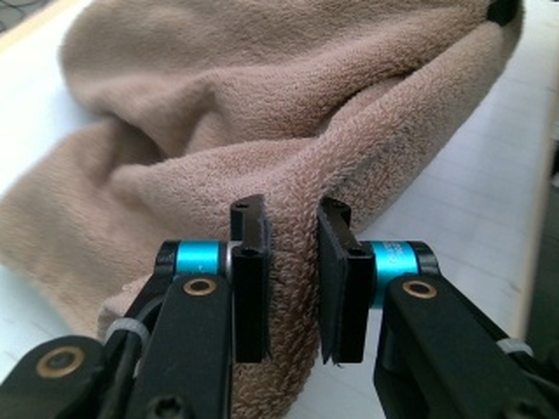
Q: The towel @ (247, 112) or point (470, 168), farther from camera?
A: Point (470, 168).
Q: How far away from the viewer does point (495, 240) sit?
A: 0.252 meters.
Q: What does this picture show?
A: A black two-jawed gripper with blue metallic parts is closed in on a brown towel.
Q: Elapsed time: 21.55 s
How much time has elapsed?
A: The elapsed time is 21.55 s.
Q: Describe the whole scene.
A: A soft brown towel lies in folds across a pale, light-coloured surface. Two black gripper jaws with shiny blue cylinders and brass-coloured fittings are on either side of a fold of the cloth. Part of another dark object shows at the top right, touching the far end of the cloth.
